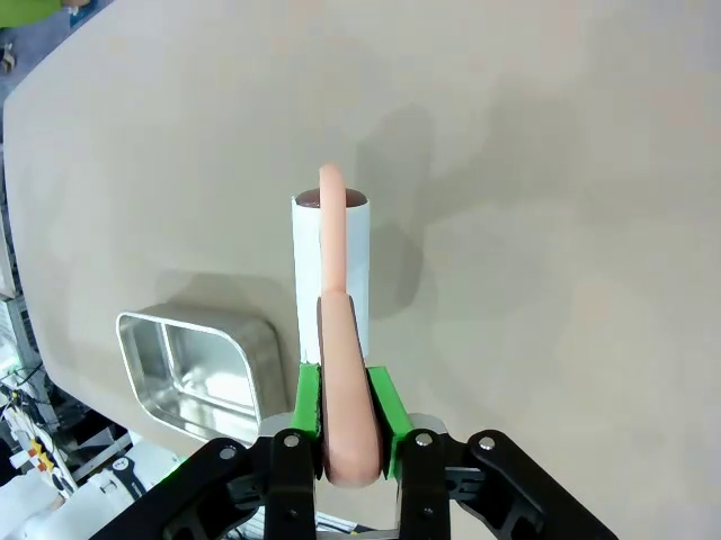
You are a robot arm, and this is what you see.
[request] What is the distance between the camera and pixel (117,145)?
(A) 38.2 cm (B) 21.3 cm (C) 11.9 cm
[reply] (A)
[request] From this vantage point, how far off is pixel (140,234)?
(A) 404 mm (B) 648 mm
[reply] (A)
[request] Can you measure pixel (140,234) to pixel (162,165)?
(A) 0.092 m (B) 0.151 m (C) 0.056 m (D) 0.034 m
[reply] (A)
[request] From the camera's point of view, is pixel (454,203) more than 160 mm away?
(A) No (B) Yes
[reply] (B)
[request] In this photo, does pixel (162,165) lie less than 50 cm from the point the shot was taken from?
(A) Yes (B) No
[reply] (A)
